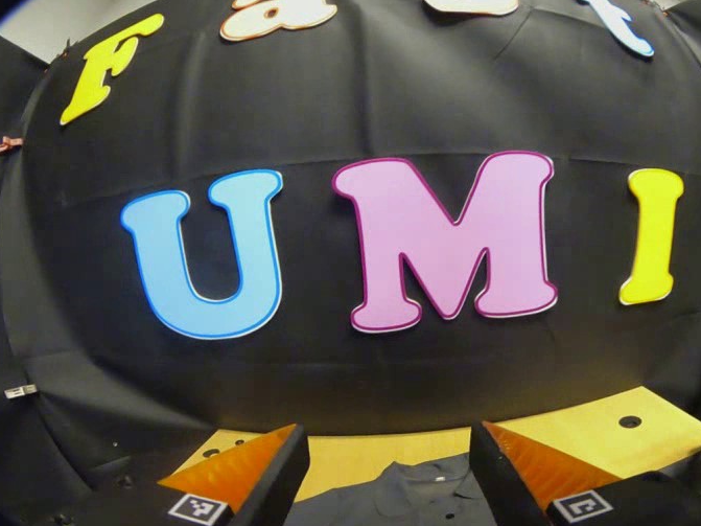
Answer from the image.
**Question:** Depth-wise, the spot at pixel column 611, row 452 or the spot at pixel column 168, row 398: which comes first?
A: the spot at pixel column 611, row 452
B: the spot at pixel column 168, row 398
**Answer:** A: the spot at pixel column 611, row 452

**Question:** Measure how far the spot at pixel column 219, row 138 and the spot at pixel column 457, row 401 are from each other.
A: 27.5in
B: 13.6in
**Answer:** A: 27.5in

**Question:** depth from camera for the spot at pixel column 219, row 138
A: 44.3in
B: 20.2in
C: 97.1in
D: 212.8in
**Answer:** B: 20.2in

**Question:** i need the depth for the spot at pixel column 340, row 126
A: 13.9in
B: 19.6in
**Answer:** B: 19.6in

